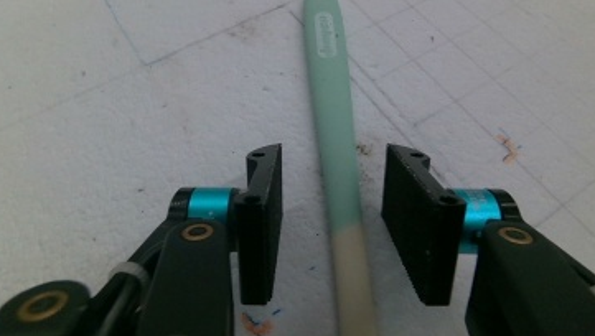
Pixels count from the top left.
Along the viewing direction, how far away is the mint-and-cream spatula at (338, 149) (millimetres)? No need to be exact. 118 mm
Depth to pixel (388, 233), please. Use millimetres. No need to be exact. 108 mm
What's the z-distance of pixel (320, 46) from the camera (millimetres)? No need to be exact. 136 mm
Pixel (223, 142) — depth (millimetres)? No need to be exact. 123 mm
Along the viewing direction, how far away is pixel (252, 43) (millimetres)? No need to be exact. 143 mm
How far from the camera would you say pixel (590, 74) is (millimetres)? No need to be exact. 134 mm
How far off is the mint-and-cream spatula at (338, 149) from pixel (495, 109) (millimetres)? No need to be exact. 60 mm
